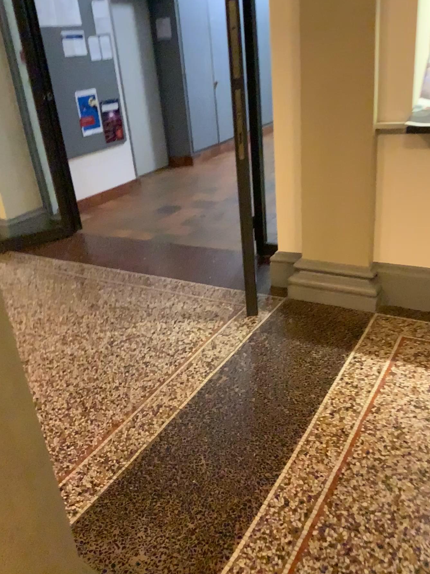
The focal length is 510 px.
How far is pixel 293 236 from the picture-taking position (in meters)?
3.03

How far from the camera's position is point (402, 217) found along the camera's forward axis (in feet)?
8.87

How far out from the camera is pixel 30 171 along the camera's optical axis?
465cm

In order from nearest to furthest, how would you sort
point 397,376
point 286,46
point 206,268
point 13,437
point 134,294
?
point 13,437 < point 397,376 < point 286,46 < point 134,294 < point 206,268

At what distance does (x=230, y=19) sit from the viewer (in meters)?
2.27

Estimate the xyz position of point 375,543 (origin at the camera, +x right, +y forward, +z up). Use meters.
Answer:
(0.49, 1.56, -0.77)

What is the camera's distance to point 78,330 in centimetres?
298

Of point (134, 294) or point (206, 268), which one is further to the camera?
point (206, 268)

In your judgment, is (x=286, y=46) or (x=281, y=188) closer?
(x=286, y=46)

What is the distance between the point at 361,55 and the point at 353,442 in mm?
1762

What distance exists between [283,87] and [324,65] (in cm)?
24

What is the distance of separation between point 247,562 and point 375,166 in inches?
78.0

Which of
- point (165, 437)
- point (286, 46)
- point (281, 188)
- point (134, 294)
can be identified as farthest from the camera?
point (134, 294)

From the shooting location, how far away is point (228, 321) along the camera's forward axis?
291cm

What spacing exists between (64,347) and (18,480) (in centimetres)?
197

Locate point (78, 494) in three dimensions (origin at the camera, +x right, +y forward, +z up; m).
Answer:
(-0.48, 1.81, -0.73)

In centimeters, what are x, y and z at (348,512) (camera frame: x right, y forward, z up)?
(43, 167, -73)

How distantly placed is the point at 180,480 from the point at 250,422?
0.40 meters

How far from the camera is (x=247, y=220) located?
121 inches

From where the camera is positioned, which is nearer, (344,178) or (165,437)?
(165,437)

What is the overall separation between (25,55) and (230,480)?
3.67 m

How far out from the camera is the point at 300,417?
2.10 m

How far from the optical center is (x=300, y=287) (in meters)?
3.04
